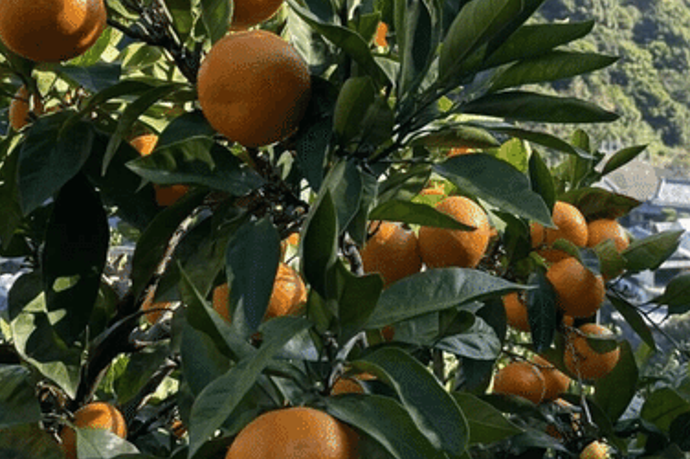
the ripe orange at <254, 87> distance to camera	27.7 inches
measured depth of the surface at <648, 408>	30.7 inches
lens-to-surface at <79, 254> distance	28.9 inches
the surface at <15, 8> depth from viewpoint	28.0 inches
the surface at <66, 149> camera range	28.6 inches
